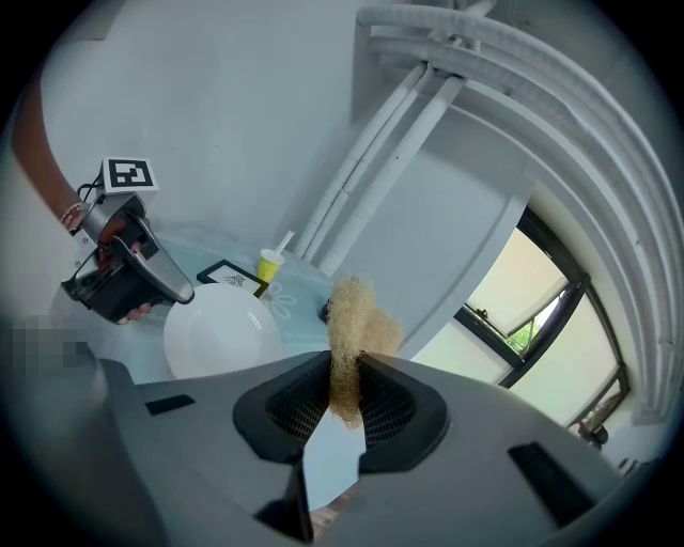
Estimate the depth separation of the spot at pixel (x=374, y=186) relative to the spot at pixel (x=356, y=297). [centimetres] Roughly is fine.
50 cm.
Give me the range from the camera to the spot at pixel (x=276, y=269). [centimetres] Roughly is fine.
45 cm.
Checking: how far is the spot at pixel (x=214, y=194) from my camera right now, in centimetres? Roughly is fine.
55 cm.
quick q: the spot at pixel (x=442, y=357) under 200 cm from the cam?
Yes.
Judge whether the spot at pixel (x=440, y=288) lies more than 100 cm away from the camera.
No.
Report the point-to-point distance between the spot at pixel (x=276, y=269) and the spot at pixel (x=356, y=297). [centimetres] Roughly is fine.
39 cm.
